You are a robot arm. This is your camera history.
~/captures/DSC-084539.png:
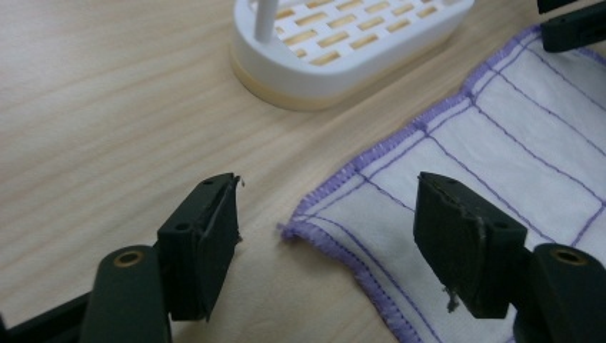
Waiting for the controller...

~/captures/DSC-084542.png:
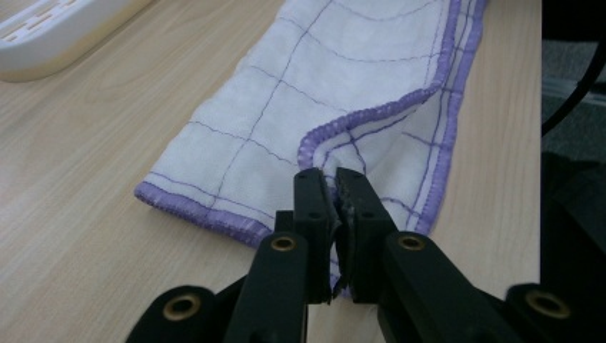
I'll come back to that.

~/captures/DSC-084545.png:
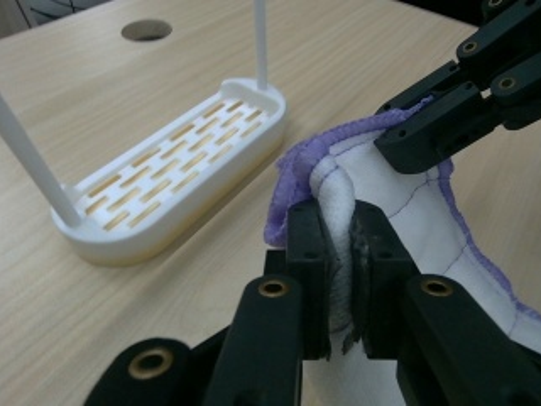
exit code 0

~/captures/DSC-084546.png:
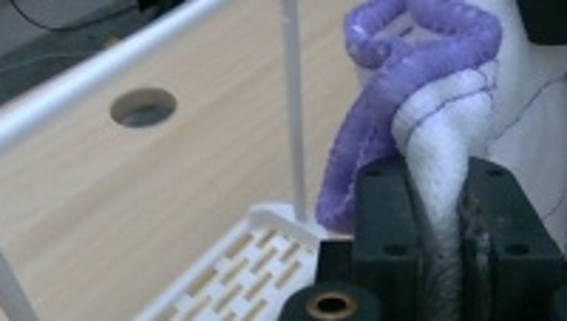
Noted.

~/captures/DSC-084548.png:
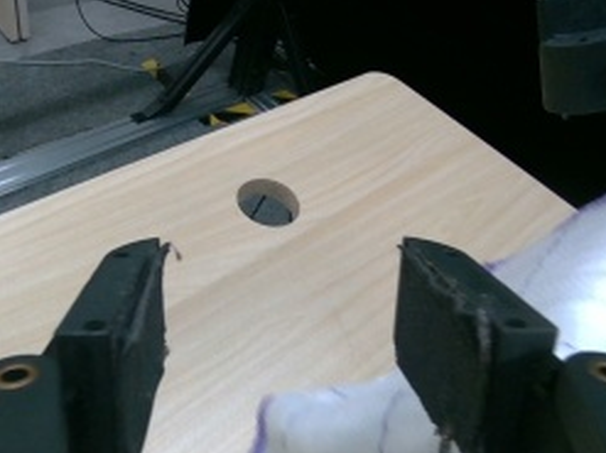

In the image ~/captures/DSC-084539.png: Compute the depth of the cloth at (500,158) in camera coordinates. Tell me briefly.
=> About 16.4 cm from the camera.
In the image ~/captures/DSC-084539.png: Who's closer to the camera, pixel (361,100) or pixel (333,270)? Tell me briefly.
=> Should be pixel (333,270).
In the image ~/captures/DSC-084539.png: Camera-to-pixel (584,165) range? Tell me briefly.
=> Pixel (584,165) sits about 17.5 cm away.
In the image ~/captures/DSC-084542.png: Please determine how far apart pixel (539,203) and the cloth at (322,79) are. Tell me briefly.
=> They're about 13.0 cm apart.
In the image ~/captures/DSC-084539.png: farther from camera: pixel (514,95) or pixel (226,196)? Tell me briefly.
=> The farther one is pixel (514,95).
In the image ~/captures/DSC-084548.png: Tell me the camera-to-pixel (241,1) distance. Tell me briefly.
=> Its depth is about 133.7 cm.
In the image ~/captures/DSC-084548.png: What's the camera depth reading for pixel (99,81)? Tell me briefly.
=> Depth: 142.7 cm.
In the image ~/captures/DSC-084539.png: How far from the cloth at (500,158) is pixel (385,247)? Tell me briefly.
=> Roughly 9.1 cm.
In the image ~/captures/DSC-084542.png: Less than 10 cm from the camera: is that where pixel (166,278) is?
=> Nope.
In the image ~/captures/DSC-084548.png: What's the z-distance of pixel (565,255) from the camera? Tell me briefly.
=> Roughly 16.0 cm.
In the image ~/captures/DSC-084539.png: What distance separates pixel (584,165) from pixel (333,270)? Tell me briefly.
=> My estimate is 16.5 cm.
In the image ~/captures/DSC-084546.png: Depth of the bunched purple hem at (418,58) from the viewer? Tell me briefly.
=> Maybe 10.5 cm.
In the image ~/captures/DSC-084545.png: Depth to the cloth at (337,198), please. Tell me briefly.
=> It's about 9.8 cm away.
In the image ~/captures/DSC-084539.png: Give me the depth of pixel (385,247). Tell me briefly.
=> 12.3 cm, roughly.
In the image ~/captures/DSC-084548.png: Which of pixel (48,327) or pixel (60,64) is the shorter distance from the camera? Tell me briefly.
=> It's pixel (48,327).
